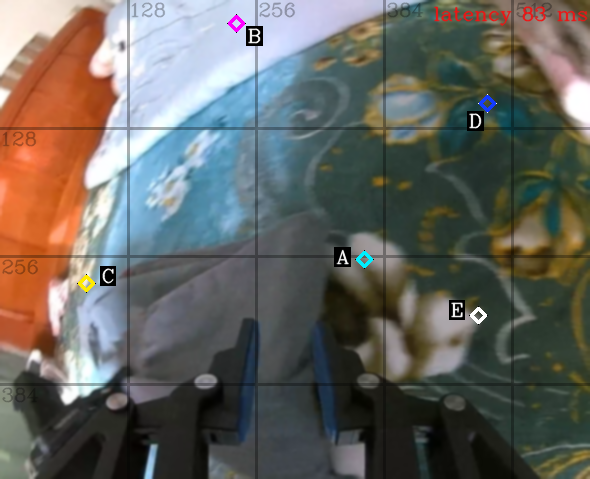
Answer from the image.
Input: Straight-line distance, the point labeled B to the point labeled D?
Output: 48.5 centimetres
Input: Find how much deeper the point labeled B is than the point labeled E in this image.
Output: 29.9 centimetres
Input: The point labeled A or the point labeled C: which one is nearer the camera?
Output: The point labeled A
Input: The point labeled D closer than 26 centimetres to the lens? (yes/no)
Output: Yes
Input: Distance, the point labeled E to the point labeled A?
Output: 8.5 centimetres
